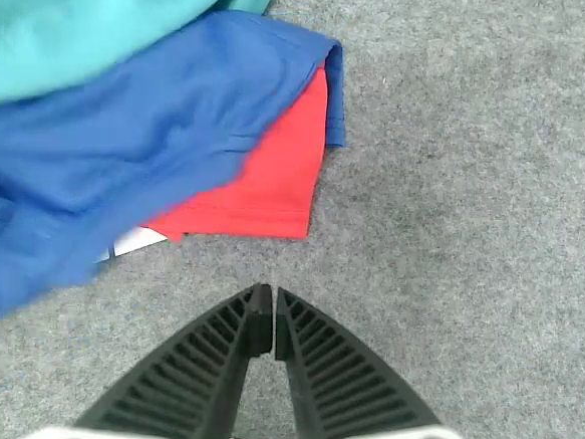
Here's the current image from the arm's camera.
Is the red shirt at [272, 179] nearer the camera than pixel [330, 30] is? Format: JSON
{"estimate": true}
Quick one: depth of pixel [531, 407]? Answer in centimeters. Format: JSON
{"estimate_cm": 25.3}
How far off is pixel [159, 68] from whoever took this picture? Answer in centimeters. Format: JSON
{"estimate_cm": 23.9}
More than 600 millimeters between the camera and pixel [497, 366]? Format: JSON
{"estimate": false}
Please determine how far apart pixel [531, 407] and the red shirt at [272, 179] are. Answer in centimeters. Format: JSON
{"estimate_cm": 19.4}
